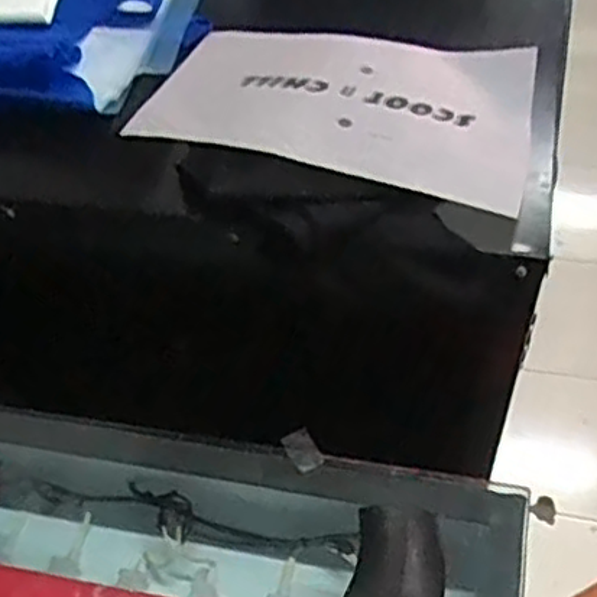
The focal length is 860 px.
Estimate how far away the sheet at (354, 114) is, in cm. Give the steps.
Edges: (136, 111), (524, 196)
Physical size ≈ 33.1 cm
Size in the image = sqrt((524 - 136)^2 + (196 - 111)^2) = 397 px
Depth = focal length * physical size / size in the image = 860 * 33.1 / 397 = 71.7 cm
